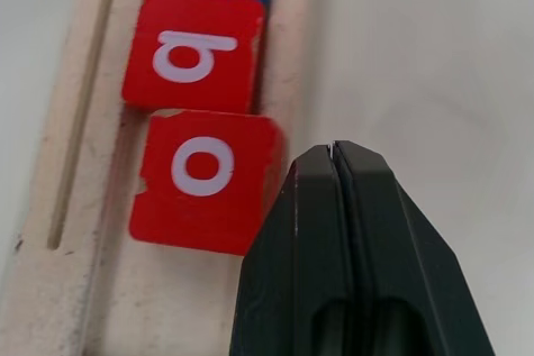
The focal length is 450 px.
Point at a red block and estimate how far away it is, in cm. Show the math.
Location: (210, 172)
Edges: (198, 249), (217, 112)
Size in the image = √((217 − 198)² + (249 − 112)²) = 138 px
Physical size ≈ 3.0 cm
Depth = focal length × physical size / size in the image = 450 × 3.0 / 138 = 9.8 cm
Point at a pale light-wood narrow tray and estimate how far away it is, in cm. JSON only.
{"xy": [103, 309], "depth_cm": 10.0}
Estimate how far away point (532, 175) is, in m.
0.13
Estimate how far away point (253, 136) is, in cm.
9.9
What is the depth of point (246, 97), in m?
0.10
